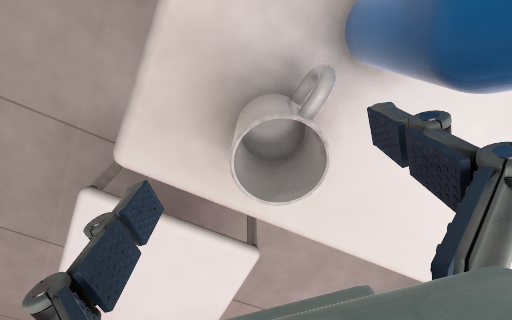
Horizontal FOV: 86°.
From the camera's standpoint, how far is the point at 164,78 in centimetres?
23.6

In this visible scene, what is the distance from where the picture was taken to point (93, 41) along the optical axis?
89.5 cm

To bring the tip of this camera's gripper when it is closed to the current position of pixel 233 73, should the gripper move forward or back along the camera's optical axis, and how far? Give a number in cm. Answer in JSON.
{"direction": "forward", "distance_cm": 6.6}

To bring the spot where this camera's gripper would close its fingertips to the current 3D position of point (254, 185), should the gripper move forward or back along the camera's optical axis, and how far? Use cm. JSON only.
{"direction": "forward", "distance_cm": 4.4}

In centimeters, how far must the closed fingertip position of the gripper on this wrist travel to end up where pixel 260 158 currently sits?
9.4

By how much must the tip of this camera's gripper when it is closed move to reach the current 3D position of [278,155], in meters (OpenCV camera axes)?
(0.020, -0.006, 0.093)

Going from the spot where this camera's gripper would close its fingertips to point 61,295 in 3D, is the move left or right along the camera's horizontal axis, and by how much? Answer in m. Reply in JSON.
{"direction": "left", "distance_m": 0.071}

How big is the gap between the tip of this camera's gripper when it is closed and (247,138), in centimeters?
8.8

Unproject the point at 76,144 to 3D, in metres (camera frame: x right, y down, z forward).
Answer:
(-0.679, -0.059, 1.043)

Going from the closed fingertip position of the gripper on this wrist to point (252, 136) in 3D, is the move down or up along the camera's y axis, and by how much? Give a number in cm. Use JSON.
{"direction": "up", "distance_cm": 2.3}

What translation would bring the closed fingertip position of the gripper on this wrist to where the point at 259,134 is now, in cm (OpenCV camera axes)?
(0.2, -2.5, 8.3)

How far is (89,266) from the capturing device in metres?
0.112

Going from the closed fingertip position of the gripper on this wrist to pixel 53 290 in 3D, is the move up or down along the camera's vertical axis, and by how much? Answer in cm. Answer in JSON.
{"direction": "down", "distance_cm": 4.7}

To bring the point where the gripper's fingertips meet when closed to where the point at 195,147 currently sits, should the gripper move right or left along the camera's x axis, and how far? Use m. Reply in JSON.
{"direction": "left", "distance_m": 0.059}

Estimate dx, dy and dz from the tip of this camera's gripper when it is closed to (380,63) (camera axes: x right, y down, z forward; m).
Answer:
(0.081, -0.065, 0.011)

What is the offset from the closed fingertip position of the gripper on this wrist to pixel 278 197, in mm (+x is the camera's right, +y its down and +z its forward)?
(16, 27, 39)

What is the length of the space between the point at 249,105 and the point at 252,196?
0.257 ft

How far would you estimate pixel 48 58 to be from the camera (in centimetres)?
91.3

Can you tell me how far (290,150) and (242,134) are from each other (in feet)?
0.302

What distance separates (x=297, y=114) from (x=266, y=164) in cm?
8.6
